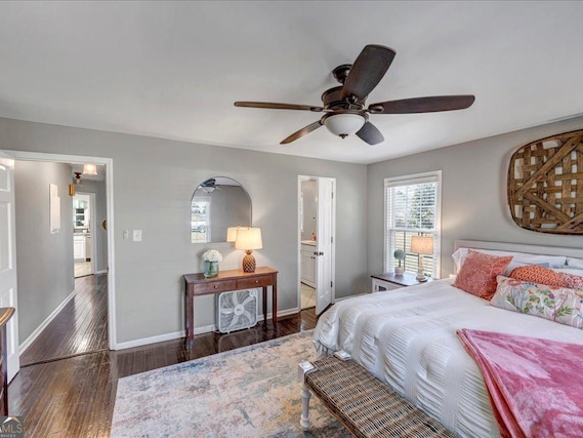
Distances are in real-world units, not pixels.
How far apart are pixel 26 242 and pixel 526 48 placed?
474 cm

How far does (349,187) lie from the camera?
4.55 metres

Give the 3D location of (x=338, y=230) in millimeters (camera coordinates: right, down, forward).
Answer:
(764, 184, 4409)

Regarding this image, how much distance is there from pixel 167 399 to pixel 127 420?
11.3 inches

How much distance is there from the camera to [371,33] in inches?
53.6

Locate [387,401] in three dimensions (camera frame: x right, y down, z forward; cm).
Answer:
(54, 103, 154)

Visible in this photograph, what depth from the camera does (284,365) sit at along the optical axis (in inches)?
103

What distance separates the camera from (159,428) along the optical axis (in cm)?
183

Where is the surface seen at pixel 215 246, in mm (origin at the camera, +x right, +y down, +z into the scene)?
(-981, 356, 3442)

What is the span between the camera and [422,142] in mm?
3335

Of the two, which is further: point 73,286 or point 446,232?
point 73,286

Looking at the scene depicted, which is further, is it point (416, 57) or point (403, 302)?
point (403, 302)

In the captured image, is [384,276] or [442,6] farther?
[384,276]

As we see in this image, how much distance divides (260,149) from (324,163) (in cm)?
114

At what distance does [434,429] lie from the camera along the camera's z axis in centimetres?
134

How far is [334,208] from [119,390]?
3.39m

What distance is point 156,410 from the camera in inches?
78.5

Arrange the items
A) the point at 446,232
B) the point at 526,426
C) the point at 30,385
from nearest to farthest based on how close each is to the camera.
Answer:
the point at 526,426, the point at 30,385, the point at 446,232

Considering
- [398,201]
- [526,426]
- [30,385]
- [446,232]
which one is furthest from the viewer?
[398,201]

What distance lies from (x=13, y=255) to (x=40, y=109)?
1306 millimetres

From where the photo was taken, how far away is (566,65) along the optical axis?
5.52ft

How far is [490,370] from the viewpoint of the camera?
131 centimetres

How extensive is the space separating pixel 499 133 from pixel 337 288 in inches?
116
